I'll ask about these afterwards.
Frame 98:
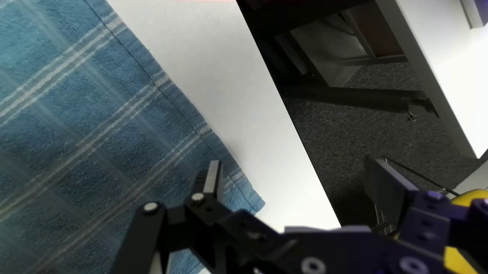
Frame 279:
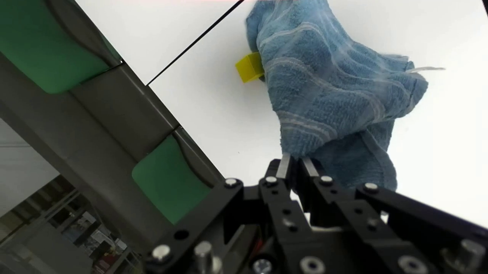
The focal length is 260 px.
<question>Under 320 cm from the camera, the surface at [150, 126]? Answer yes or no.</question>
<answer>Yes</answer>
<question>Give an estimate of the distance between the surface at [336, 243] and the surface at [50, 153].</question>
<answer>180.9 cm</answer>
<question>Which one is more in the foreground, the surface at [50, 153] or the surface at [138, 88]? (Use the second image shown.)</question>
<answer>The surface at [138, 88]</answer>
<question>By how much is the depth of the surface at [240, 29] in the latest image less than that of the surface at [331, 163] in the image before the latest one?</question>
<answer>62.7 cm</answer>
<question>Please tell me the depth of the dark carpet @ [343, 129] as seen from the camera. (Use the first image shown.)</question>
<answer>121.3 cm</answer>
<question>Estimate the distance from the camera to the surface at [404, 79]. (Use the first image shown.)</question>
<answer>124.0 cm</answer>
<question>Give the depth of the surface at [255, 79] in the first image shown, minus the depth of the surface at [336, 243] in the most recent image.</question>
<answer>17.5 cm</answer>
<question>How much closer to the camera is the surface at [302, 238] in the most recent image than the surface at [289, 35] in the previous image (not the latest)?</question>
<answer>64.3 cm</answer>
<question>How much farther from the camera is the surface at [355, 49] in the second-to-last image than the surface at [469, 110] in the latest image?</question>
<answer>27.0 cm</answer>
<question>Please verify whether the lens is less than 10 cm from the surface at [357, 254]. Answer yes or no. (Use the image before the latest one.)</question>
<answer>Yes</answer>
